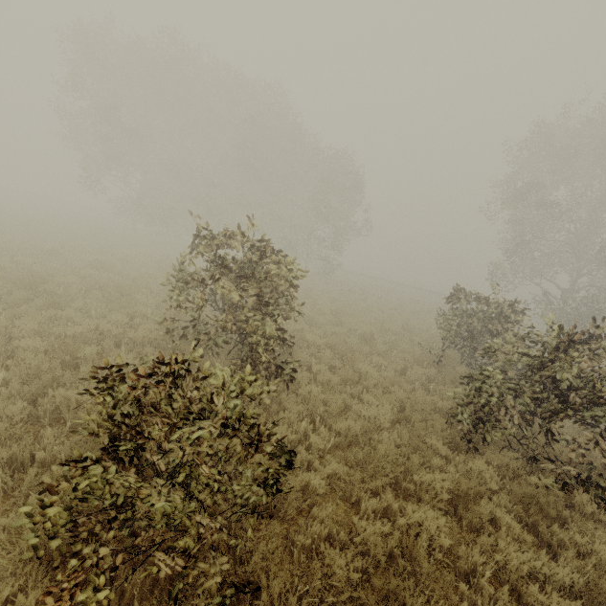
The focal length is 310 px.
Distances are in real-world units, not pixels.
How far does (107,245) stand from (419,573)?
76.8 ft

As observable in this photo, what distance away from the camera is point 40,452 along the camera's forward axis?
13.5 ft

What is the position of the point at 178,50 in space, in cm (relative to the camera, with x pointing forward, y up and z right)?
(2526, 2088, -1030)

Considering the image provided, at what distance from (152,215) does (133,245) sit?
7184 mm

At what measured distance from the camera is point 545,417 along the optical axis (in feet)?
18.3

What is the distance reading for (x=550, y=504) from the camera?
5.01 m

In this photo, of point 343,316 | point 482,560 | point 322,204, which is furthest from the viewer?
point 322,204

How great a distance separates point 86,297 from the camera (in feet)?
33.7

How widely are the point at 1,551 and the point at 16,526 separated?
72.6 inches

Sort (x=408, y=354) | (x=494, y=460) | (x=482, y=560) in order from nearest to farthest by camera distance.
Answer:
1. (x=482, y=560)
2. (x=494, y=460)
3. (x=408, y=354)

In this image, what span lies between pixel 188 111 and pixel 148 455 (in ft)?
105

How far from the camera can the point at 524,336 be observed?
7.00 meters

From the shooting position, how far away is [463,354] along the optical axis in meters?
13.0

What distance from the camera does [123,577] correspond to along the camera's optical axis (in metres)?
2.96

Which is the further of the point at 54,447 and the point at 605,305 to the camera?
the point at 605,305

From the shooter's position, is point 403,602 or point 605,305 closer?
point 403,602

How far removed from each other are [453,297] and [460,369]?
8.54ft

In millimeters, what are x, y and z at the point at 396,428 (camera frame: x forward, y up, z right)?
(6700, -2739, 2045)

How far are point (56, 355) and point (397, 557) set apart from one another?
23.7ft

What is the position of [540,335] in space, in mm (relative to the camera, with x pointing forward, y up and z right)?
(6082, -645, 4700)

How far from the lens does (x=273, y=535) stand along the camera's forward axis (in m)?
4.00

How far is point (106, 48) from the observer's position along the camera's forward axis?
2353 centimetres

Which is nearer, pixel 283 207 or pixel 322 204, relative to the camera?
pixel 322 204
